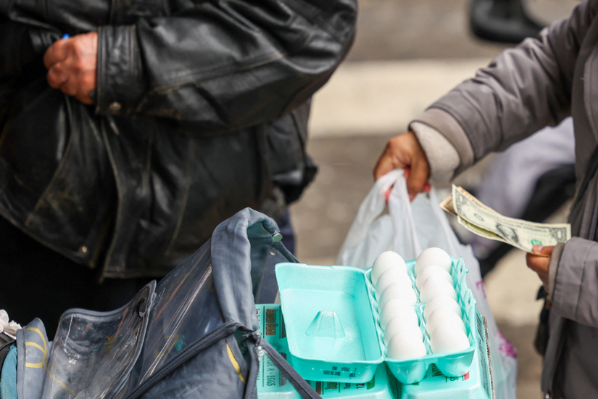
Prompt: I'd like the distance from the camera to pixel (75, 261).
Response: 154.3 cm.

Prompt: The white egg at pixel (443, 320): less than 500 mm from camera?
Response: No.

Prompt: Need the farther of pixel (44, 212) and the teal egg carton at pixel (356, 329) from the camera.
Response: Pixel (44, 212).

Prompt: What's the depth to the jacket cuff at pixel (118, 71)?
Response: 143.1 cm.

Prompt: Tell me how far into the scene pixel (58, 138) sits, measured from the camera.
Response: 147.9 cm.

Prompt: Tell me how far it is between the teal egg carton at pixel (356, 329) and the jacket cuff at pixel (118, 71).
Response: 58.0 cm.

